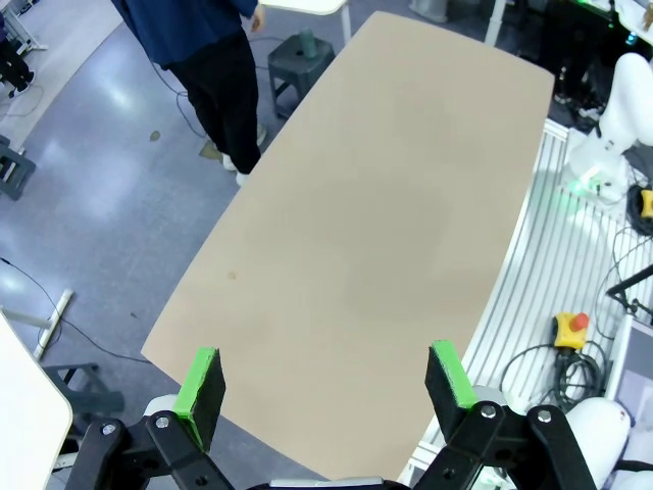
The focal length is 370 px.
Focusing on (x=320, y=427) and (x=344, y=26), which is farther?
(x=344, y=26)

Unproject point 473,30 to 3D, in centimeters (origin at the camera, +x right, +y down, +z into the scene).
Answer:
(105.5, -156.9, 214.3)

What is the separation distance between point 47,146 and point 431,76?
2890mm

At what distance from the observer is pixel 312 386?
68.1 cm

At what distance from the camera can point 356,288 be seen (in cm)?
73.4

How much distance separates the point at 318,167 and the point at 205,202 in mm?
1220

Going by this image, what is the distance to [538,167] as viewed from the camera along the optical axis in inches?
36.60

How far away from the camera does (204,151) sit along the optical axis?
78.81 inches

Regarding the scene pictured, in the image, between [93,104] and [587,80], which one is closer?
[587,80]

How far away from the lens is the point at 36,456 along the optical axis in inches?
26.49

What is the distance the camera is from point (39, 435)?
2.276ft

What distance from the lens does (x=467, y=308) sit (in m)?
0.693

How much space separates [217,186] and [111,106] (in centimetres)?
130.0

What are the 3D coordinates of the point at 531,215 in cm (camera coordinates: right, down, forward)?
(55.4, -9.8, 88.7)

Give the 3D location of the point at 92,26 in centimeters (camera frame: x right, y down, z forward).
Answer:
(-247.8, -241.3, 285.9)

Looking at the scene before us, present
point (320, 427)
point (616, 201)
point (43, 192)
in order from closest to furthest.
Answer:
point (320, 427) < point (616, 201) < point (43, 192)

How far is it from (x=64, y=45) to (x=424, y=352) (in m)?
4.440

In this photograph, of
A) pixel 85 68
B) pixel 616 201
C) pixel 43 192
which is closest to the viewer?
pixel 616 201

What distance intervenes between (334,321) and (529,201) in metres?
0.632

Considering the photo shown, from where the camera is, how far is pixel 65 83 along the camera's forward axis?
100.84 inches

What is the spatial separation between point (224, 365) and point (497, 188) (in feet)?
2.310

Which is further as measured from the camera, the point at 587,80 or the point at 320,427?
the point at 587,80

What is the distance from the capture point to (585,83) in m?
1.676
